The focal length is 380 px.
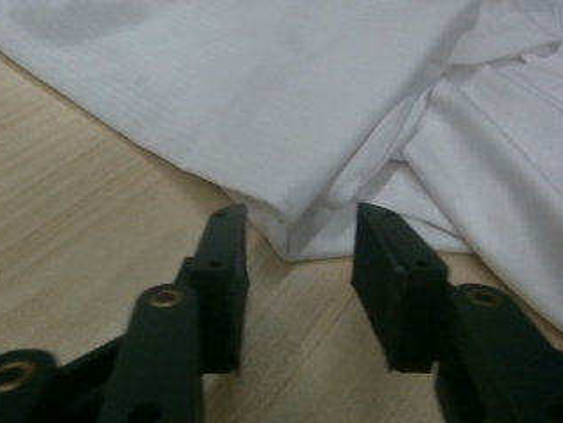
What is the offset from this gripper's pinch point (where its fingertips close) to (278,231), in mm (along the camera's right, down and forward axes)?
(-5, -2, -5)

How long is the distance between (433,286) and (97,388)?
6.3 centimetres

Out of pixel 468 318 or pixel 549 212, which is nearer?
pixel 468 318

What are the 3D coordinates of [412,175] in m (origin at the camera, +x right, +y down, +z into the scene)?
(0.047, -0.013, 0.140)

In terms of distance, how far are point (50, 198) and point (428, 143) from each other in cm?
13.5

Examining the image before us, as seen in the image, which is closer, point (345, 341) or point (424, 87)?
point (345, 341)

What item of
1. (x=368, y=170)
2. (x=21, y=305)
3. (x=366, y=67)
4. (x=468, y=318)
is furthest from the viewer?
(x=366, y=67)

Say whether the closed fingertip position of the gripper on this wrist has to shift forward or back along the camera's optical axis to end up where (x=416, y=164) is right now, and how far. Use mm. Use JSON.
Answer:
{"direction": "forward", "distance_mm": 24}

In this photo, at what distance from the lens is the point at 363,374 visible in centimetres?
10.8

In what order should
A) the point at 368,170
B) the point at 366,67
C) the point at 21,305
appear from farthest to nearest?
the point at 366,67 → the point at 368,170 → the point at 21,305

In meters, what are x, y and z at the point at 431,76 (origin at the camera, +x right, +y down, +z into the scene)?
(0.065, -0.059, 0.168)

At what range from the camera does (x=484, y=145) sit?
143 millimetres

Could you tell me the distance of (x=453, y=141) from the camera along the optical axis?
0.486ft

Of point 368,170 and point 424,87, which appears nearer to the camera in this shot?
point 368,170

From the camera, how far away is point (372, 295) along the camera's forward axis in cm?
8.7

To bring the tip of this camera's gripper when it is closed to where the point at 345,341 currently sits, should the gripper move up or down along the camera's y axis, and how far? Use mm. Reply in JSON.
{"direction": "down", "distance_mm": 30}

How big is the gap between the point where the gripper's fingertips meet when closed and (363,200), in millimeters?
28

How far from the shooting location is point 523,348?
5.9 centimetres

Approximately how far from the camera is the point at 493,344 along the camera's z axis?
0.059 m

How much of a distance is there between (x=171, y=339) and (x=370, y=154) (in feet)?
0.312

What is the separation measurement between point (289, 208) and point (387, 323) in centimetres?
4.1

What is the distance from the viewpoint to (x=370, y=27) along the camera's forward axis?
168 millimetres

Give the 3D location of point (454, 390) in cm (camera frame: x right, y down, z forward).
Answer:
(3.0, 3.1, 6.7)

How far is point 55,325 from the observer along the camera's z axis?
102mm

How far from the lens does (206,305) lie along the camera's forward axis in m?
0.072

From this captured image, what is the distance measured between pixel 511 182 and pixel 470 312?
0.087 m

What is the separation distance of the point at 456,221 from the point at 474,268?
16 millimetres
